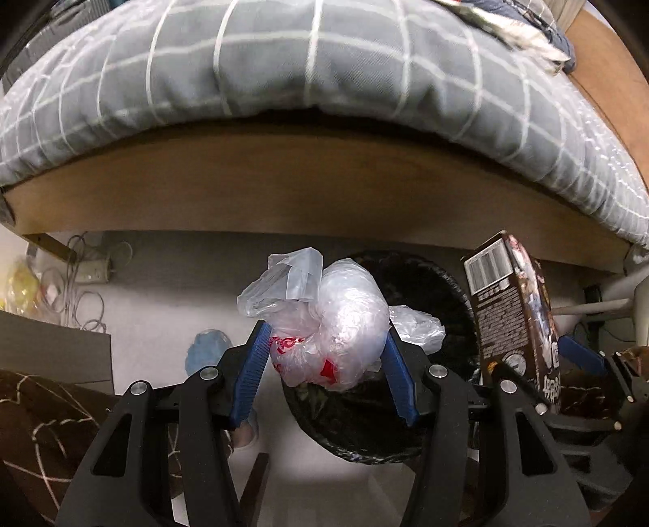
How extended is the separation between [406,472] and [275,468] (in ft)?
1.06

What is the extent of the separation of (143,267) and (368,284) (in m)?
0.63

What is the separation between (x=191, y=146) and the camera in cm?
16.0

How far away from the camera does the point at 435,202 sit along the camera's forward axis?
23.1cm

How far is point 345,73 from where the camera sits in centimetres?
9.3

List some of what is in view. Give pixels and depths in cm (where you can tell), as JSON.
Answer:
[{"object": "power strip", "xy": [93, 271]}, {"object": "crumpled clear plastic bag", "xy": [324, 320]}, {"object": "black bag", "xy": [429, 292], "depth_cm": 35.2}, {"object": "grey checked quilt", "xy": [324, 61], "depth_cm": 8.8}, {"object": "brown patterned fabric", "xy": [41, 413]}, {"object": "blue slipper", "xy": [207, 348], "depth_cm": 45.1}]

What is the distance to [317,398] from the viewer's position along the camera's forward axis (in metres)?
0.34

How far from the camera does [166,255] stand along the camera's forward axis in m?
0.54

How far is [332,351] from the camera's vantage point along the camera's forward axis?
0.310 feet

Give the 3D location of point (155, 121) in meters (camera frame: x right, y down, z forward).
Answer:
(-0.106, -0.093, 0.114)

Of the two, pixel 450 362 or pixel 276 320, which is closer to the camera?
pixel 276 320

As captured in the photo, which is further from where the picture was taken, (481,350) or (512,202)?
(512,202)

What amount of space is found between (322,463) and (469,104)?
2.104 ft

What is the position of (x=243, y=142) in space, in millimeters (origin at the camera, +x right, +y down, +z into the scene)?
(-58, -92, 163)

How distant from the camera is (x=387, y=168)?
190 millimetres

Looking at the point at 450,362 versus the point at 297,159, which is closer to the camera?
the point at 297,159

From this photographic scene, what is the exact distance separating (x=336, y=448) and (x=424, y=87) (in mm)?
339

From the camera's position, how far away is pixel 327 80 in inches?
3.74
